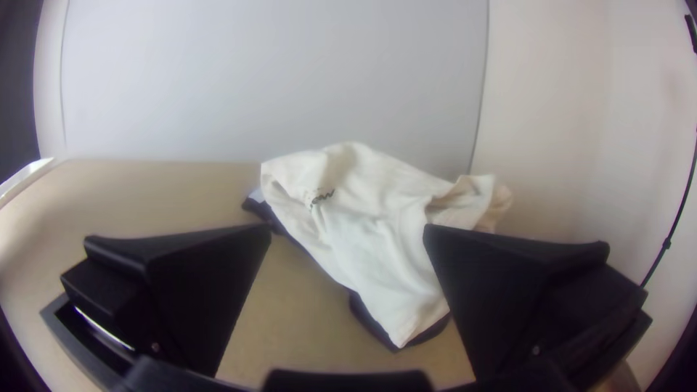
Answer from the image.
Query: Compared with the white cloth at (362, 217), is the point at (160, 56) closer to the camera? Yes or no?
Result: No.
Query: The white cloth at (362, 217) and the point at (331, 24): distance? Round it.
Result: 57 centimetres.
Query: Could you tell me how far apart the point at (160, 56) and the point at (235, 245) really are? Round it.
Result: 83 centimetres.
